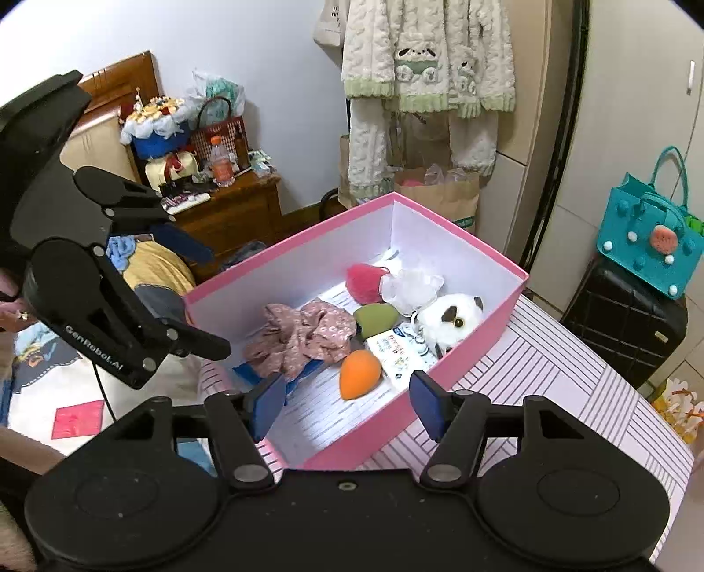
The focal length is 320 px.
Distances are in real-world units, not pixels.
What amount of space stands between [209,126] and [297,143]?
456 mm

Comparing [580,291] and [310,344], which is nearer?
[310,344]

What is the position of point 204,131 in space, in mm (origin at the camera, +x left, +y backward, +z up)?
(512, -990, 630)

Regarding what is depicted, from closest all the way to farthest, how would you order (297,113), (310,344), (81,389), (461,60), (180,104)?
(310,344) → (81,389) → (461,60) → (180,104) → (297,113)

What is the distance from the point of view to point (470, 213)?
3.691 ft

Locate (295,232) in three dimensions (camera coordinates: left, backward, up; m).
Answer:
(0.257, -1.615, 0.371)

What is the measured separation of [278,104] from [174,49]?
0.518m

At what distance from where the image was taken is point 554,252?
0.953 meters

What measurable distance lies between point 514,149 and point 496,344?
3.186ft

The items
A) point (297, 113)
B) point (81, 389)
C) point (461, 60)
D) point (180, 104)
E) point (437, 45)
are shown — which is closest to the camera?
point (81, 389)

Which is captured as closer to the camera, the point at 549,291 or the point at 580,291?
the point at 580,291

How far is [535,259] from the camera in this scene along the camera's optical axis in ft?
3.386

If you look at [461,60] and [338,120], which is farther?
[338,120]

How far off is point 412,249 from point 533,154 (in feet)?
2.957

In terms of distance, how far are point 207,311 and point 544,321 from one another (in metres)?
0.421

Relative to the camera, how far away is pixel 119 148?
2.725ft

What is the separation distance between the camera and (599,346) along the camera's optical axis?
72.9cm

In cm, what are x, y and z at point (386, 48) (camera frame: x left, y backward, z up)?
(-10.0, -62.3, 63.7)

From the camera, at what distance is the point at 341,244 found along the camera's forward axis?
0.397 m

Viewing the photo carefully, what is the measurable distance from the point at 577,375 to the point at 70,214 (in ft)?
1.667

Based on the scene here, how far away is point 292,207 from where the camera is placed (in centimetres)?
156.3

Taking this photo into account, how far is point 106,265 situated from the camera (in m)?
0.139

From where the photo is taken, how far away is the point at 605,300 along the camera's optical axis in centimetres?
66.7
